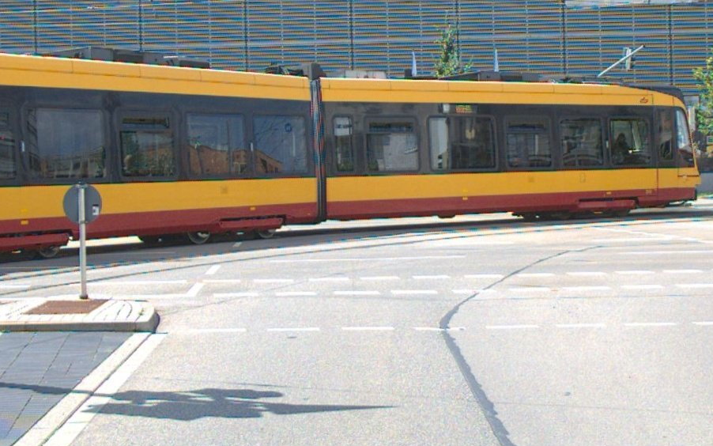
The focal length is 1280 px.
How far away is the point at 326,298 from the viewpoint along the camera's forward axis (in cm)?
1436

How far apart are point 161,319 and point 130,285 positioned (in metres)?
3.71

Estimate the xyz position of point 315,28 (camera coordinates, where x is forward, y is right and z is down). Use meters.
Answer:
(64.40, -2.11, -9.36)

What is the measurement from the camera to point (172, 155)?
90.6 feet

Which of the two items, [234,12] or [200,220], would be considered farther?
[234,12]

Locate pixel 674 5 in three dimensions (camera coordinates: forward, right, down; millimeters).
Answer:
(64190, 16076, -10439)

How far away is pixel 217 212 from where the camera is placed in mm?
25122

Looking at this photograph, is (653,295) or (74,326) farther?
(653,295)

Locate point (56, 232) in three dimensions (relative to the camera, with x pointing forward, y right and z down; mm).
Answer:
(22252, -5222, 152)

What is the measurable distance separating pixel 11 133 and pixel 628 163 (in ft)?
57.5

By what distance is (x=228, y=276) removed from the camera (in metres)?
17.1

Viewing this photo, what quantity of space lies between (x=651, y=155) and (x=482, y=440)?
29762 mm

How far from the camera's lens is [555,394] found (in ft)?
28.0

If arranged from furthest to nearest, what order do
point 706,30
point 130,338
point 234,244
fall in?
1. point 706,30
2. point 234,244
3. point 130,338

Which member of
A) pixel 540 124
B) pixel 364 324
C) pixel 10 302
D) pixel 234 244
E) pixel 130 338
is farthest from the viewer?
pixel 540 124

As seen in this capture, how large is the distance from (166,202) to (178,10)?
138 feet

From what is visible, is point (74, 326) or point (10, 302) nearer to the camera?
point (74, 326)

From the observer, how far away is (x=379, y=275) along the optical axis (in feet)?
55.5

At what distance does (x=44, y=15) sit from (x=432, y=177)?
132 feet

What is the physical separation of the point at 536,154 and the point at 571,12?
3206cm

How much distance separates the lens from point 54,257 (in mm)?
22127

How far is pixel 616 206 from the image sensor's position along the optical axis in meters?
33.0

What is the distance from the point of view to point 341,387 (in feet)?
28.9
